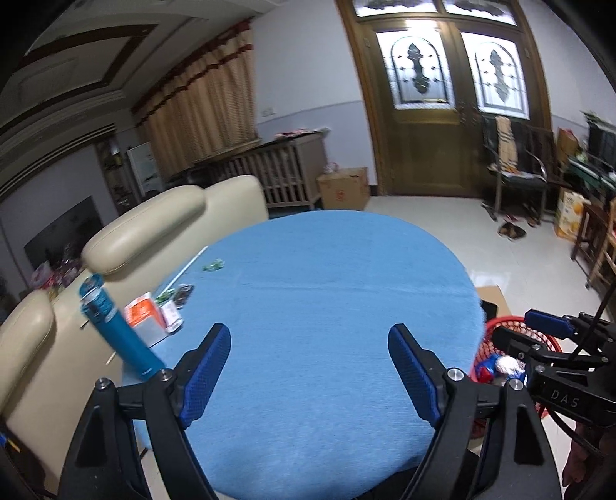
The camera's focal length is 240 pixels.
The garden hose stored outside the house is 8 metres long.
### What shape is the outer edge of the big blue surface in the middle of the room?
Its outer edge is rounded, like part of a circle or an oval.

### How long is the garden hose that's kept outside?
The garden hose is 8 metres long.

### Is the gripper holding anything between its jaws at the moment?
No, nothing

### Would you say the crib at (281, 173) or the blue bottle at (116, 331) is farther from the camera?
The crib

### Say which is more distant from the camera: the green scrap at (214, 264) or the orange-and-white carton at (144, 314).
The green scrap

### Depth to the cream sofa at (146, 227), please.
605 mm

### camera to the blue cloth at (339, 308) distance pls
438 mm

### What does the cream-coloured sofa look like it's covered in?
Leather or imitation leather

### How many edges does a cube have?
Twelve edges

